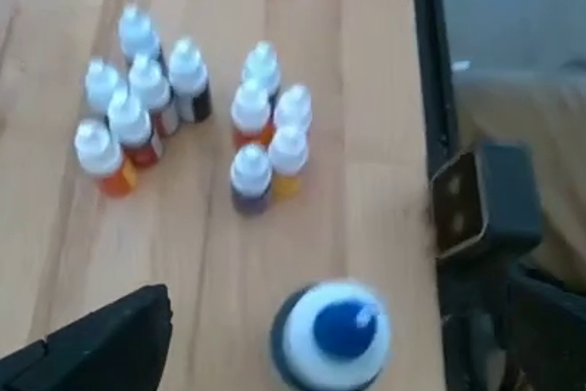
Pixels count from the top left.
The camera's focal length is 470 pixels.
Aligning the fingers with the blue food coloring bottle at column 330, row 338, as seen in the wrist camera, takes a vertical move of 12 millimeters down.
